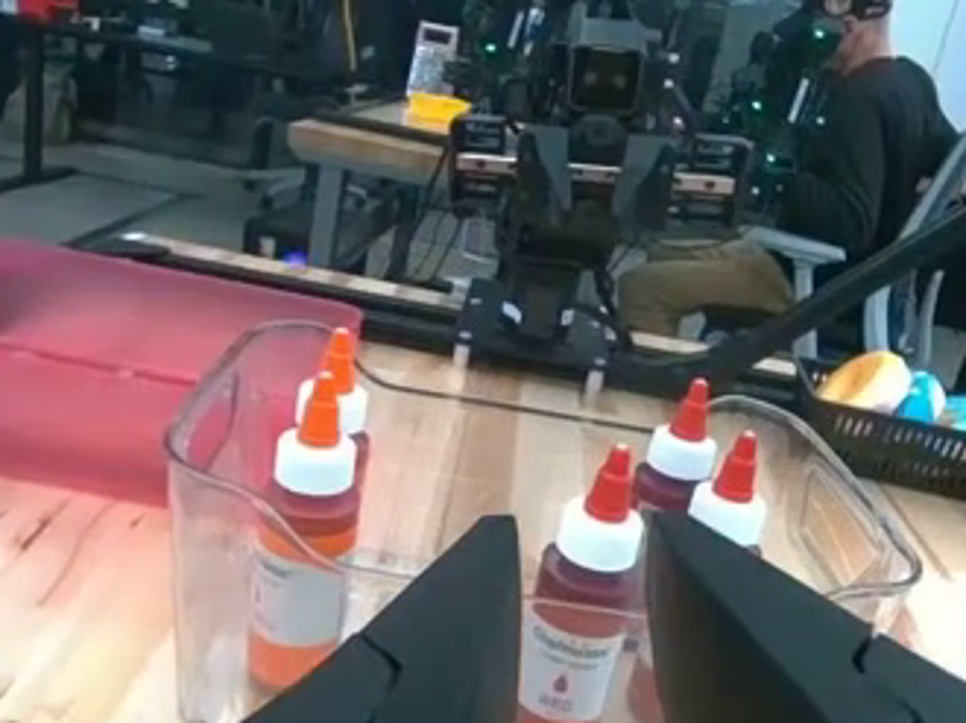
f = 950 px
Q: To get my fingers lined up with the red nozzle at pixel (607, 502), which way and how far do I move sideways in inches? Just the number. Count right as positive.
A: +0.9
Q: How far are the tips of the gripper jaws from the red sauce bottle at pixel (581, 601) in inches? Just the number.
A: 8.4
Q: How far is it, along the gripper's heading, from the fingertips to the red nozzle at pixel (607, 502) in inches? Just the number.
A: 7.2
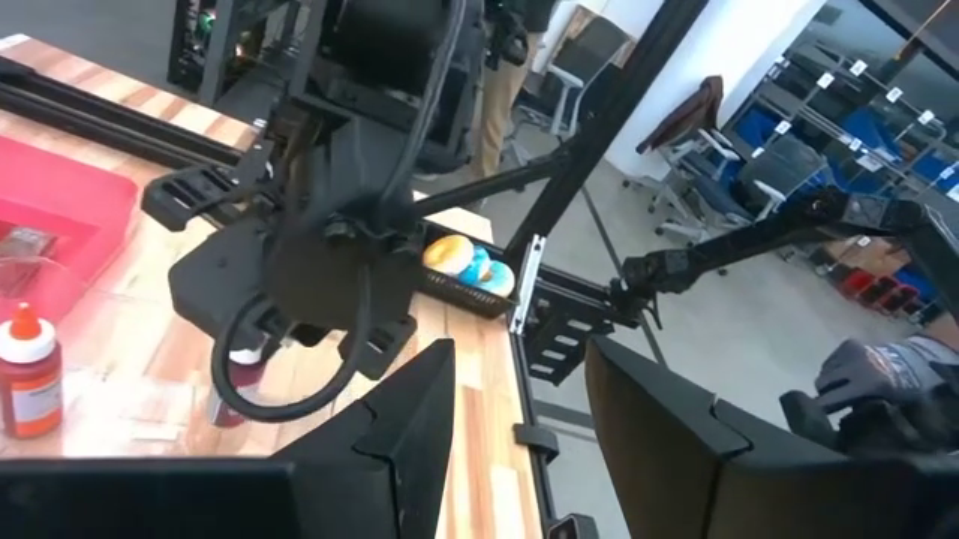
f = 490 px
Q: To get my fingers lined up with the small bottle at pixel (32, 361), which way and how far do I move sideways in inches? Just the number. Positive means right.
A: -11.8
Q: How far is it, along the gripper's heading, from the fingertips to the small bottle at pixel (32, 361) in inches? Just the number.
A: 6.8
